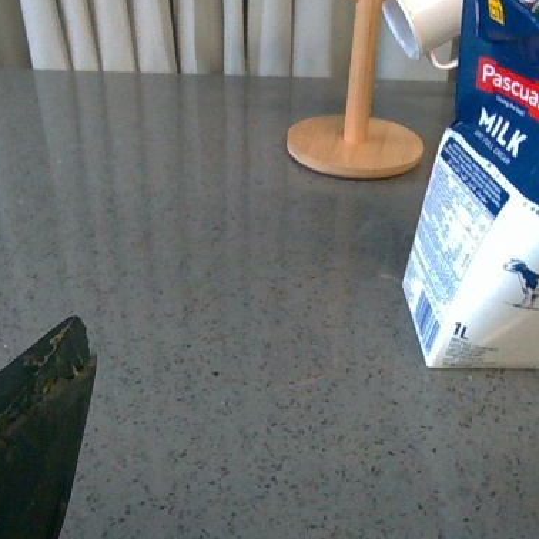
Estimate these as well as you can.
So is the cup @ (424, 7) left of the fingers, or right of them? right
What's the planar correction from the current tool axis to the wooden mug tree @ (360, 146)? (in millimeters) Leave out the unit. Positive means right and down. [78, 146]
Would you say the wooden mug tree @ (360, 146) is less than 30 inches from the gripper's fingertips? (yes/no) Yes
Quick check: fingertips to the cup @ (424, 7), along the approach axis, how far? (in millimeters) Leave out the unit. 388
